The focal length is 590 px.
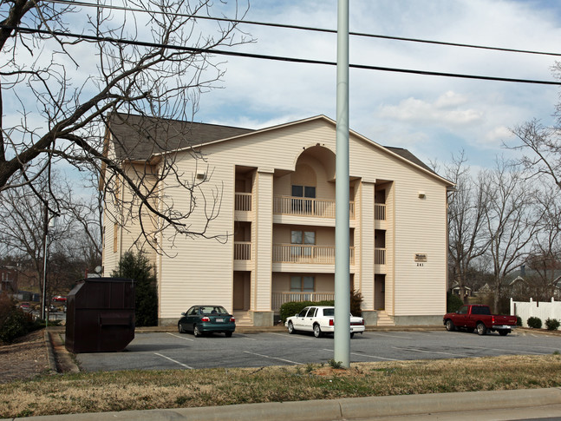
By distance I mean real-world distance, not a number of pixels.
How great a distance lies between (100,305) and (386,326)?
20.7m

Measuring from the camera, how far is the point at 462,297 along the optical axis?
54738 millimetres

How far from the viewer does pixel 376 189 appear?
37402mm

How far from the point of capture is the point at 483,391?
9.52 metres

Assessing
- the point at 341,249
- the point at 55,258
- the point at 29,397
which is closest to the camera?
the point at 29,397

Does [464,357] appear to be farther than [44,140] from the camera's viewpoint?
Yes

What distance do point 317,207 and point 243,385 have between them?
85.1ft

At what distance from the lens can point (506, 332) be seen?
1207 inches

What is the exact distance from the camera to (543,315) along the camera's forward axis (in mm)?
36051

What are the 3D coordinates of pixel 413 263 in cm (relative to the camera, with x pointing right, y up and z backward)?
(803, -320, -3581)

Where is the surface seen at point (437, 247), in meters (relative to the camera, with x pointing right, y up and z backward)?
(9.69, -2.30, -36.52)

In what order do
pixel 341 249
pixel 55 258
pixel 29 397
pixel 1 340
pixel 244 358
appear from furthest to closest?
pixel 55 258 → pixel 1 340 → pixel 244 358 → pixel 341 249 → pixel 29 397

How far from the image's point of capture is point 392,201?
3565 cm

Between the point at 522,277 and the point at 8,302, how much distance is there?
55634 mm

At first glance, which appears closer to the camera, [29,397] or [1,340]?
[29,397]

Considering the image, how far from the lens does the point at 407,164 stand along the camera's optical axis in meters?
36.2

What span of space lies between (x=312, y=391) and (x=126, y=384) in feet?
9.86

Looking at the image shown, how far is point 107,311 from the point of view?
17.3 metres

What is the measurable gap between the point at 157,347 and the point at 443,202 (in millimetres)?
23182

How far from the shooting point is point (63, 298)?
7765 cm

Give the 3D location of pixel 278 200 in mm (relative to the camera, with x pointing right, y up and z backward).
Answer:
(-100, 600, -34094)

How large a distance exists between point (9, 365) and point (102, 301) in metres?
3.44

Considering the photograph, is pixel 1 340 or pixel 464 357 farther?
pixel 1 340
